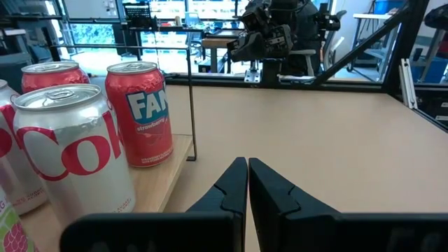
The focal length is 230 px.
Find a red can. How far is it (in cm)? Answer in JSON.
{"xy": [143, 111], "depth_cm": 25.1}
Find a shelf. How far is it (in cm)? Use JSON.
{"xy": [168, 183], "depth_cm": 26.5}
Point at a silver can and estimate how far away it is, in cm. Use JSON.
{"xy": [70, 151], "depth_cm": 15.6}
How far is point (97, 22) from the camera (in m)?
3.755
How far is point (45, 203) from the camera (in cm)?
23.2
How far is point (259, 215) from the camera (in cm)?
8.4
